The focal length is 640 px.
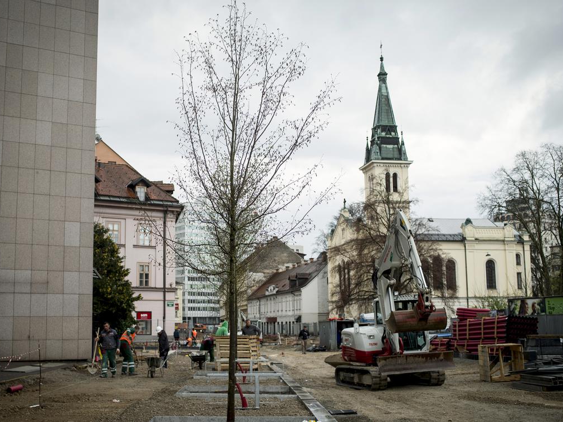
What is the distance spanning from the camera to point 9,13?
2318 cm

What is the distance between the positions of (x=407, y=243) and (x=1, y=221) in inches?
547

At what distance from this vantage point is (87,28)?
2457 cm

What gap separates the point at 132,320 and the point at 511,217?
26.5 metres

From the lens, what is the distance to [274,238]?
1206 centimetres

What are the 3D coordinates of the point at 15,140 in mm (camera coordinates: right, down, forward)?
(-9408, -2495, 22707)

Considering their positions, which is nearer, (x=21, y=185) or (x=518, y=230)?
(x=21, y=185)

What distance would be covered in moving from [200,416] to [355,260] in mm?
41647

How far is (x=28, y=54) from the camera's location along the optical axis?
922 inches

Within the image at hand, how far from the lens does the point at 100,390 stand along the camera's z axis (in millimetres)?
16361

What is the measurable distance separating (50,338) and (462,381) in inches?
557

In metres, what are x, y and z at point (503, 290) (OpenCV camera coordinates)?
(26.56, 9.57, 76.80)

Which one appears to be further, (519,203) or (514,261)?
(514,261)

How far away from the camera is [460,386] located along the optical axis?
19.1 m

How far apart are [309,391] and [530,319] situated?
12.4 metres

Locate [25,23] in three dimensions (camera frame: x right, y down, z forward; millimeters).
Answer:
(-9341, -6833, 23379)

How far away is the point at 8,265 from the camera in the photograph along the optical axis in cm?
2216

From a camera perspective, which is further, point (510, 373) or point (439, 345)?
point (439, 345)

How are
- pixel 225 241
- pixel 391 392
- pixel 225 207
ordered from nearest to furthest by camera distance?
1. pixel 225 207
2. pixel 225 241
3. pixel 391 392

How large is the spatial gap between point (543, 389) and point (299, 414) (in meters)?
8.21

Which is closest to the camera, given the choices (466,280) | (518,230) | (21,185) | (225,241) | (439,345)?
(225,241)

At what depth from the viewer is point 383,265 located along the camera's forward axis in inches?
761

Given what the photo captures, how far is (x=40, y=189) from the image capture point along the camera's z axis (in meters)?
22.9
